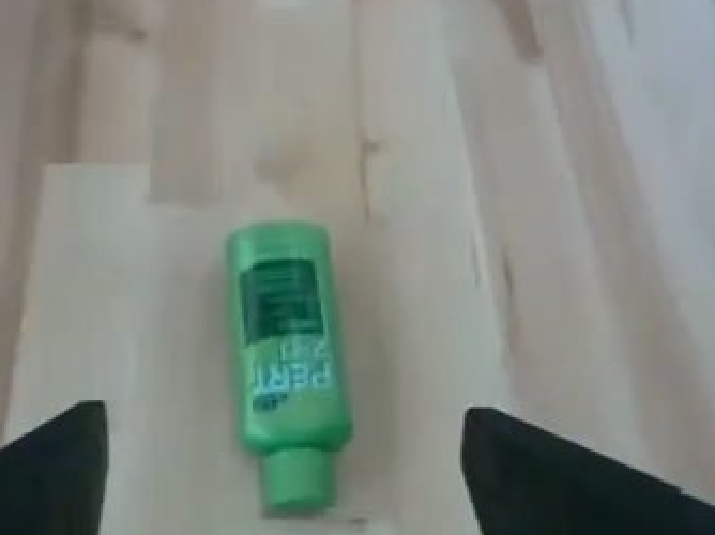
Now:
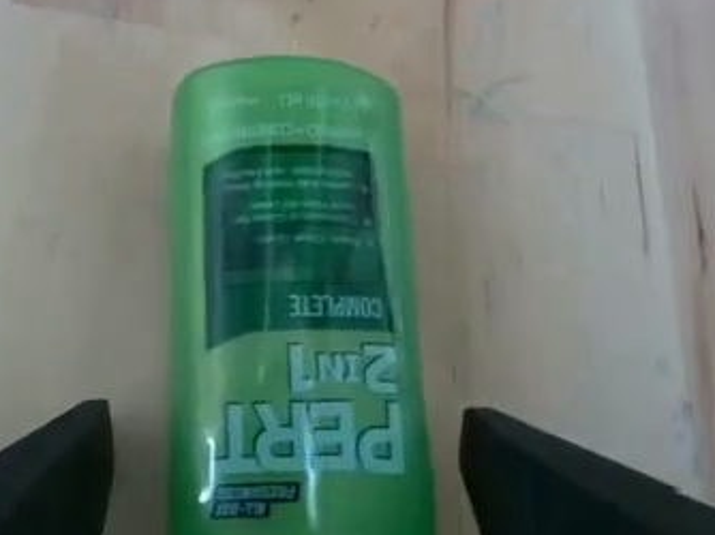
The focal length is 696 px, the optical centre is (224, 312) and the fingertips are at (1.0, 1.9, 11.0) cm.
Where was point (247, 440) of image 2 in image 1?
[264, 379]
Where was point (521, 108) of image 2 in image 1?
[405, 223]
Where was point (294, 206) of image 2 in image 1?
[279, 286]
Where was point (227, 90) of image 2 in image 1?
[249, 239]
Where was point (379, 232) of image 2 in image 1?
[317, 292]
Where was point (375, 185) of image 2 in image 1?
[315, 272]
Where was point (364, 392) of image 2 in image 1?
[311, 358]
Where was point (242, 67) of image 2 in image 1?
[255, 229]
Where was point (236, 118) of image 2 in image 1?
[253, 251]
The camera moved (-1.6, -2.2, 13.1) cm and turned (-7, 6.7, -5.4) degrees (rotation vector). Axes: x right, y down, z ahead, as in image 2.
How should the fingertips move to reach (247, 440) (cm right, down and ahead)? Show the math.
In image 1: (264, 379)
Lens distortion: small
Without the rotation = (264, 379) rotated by (7, -6.7, 5.4) degrees = (180, 293)
Shift in y = 293 − 440 = -147 px
Pixels from centre = 293 − 312 = -19 px
Depth = (focal length × move down − pixels from centre × move ahead) / shift = (696 × (-2.2) − (-19) × 13.1) / (-147) = (-1531.2 − (-248.9)) / (-147) = -1282.3 / (-147) = 8.7 cm
Right of the camera = (x − centre x) × depth / focal length = (247 − 224) × 8.7 / 696 = 0.3 cm
Down from the camera = (y − centre y) × depth / focal length = (440 − 312) × 8.7 / 696 = 1.6 cm
From the fingertips = (right, down, depth) − fingertips = (0.3, 1.6, 8.7) − (1.0, 1.9, 11.0) = (-0.7, -0.3, -2.3) cm
If I closed now, would that point be between the fingertips? maybe
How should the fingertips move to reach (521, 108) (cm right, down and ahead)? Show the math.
In image 1: (405, 223)
Lens distortion: small
Without the rotation = (405, 223) rotated by (7, -6.7, 5.4) degrees = (335, 152)
Shift in x = 335 − 521 = -186 px
Pixels from centre = 335 − 224 = 111 px
Depth = (focal length × move right − pixels from centre × move ahead) / shift = (696 × (-1.6) − 111 × 13.1) / (-186) = (-1113.6 − 1454.1) / (-186) = -2567.7 / (-186) = 13.8 cm
Right of the camera = (x − centre x) × depth / focal length = (521 − 224) × 13.8 / 696 = 5.9 cm
Down from the camera = (y − centre y) × depth / focal length = (108 − 312) × 13.8 / 696 = -4.0 cm
From the fingertips = (right, down, depth) − fingertips = (5.9, -4.0, 13.8) − (1.0, 1.9, 11.0) = (4.9, -5.9, 2.8) cm
If I closed now, would that point be between the fingertips? no
